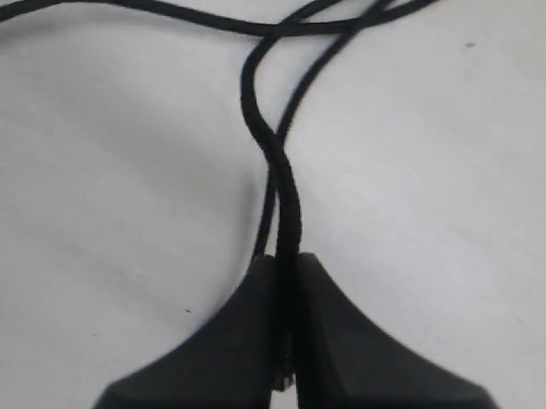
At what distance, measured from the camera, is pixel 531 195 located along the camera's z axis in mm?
272

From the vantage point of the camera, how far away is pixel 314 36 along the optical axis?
236mm

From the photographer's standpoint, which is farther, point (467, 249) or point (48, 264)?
point (467, 249)

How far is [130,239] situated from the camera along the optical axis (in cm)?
23.8

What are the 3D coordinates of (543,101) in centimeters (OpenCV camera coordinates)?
(16.8, -5.3, 26.3)

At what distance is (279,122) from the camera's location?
24.0 cm

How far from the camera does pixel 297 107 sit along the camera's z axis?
0.240 m

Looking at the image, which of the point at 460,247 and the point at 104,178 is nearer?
the point at 104,178

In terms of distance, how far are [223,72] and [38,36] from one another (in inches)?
3.68

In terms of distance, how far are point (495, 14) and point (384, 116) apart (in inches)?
3.47

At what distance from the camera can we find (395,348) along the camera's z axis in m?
0.070

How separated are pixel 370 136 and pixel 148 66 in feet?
0.430

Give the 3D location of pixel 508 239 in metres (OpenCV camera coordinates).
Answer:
(0.152, 0.034, 0.274)

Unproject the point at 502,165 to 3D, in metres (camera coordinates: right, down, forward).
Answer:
(0.144, -0.013, 0.265)

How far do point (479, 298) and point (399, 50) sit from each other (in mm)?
167

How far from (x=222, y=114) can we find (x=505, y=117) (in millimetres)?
173

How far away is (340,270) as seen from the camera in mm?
260

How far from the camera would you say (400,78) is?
24.7cm

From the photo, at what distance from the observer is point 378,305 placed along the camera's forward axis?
26.8cm

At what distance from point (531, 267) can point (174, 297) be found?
23.0 cm
